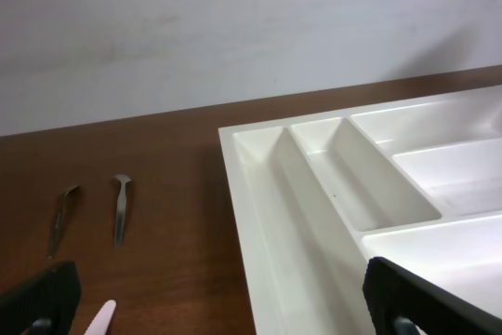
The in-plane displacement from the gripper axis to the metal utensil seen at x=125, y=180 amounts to 14.0 cm left and 13.0 cm down.
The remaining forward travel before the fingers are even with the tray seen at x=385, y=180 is 22.5 cm.
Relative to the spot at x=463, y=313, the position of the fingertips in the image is higher.
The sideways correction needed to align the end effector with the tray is 18.0 cm right.
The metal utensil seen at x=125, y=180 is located 35.8 cm from the end effector's fingertips.
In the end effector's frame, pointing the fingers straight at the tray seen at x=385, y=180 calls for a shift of 18.0 cm right and 8.7 cm down.
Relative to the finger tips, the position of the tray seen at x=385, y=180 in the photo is higher.
